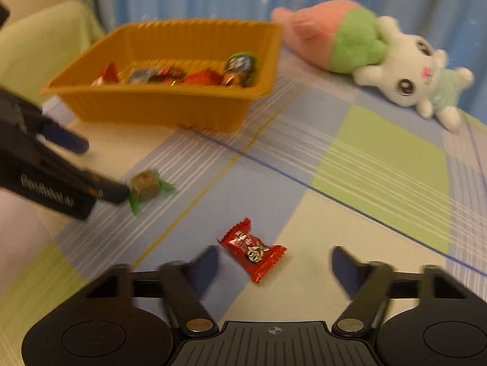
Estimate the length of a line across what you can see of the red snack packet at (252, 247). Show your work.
Actual span ~ 3.7 cm
Opposite edges: (232, 227), (271, 267)
Span in pixels = sqrt((271 - 232)**2 + (267 - 227)**2) = 56 px
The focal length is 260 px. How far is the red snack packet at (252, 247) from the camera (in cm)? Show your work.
Distance from the camera = focal length * actual span / span in pixels = 260 * 3.7 / 56 = 17.2 cm
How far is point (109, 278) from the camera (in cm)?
7.3
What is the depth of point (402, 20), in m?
0.41
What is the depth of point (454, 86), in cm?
33.0
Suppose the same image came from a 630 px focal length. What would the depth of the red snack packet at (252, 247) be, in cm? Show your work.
Distance from the camera = focal length * actual span / span in pixels = 630 * 3.7 / 56 = 41.6 cm
